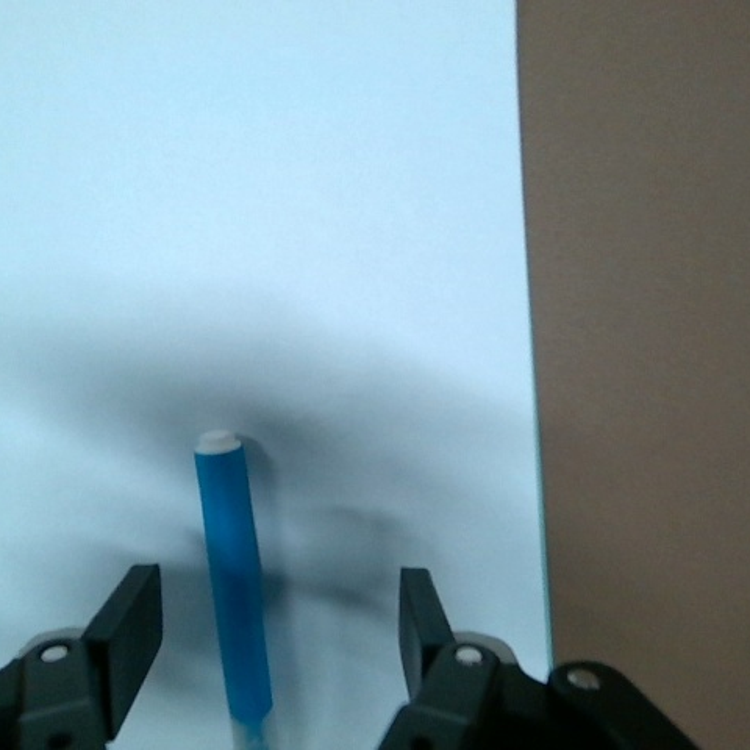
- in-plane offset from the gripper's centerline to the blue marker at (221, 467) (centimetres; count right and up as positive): (-2.2, 2.7)
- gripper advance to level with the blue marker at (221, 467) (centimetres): 3.4
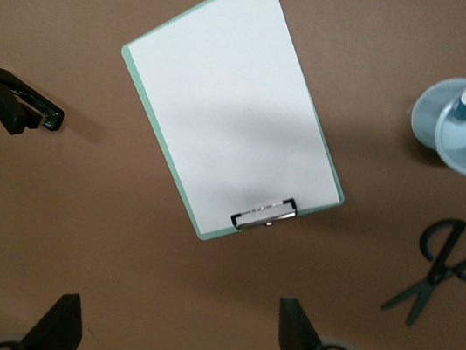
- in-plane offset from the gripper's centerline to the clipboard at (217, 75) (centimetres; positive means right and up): (3.0, 16.7)
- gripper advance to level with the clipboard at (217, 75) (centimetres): 30.6
